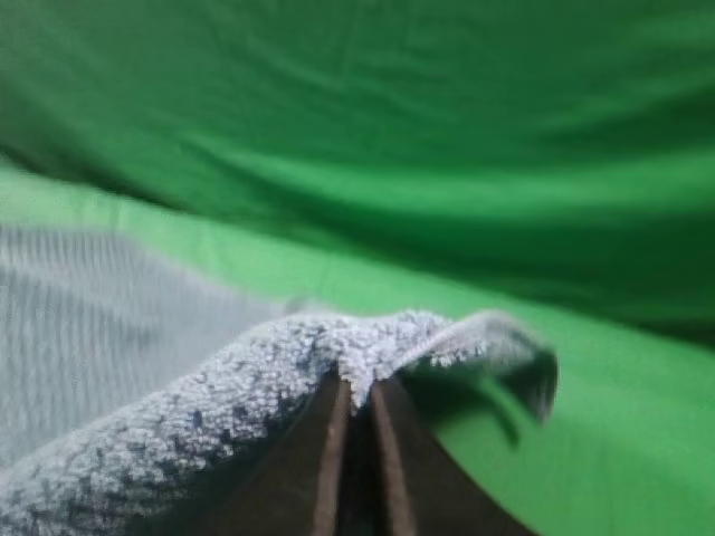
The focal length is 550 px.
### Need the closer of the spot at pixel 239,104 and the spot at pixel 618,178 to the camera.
The spot at pixel 618,178

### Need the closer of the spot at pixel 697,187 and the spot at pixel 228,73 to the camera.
The spot at pixel 697,187

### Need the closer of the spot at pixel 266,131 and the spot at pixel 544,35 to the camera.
The spot at pixel 544,35

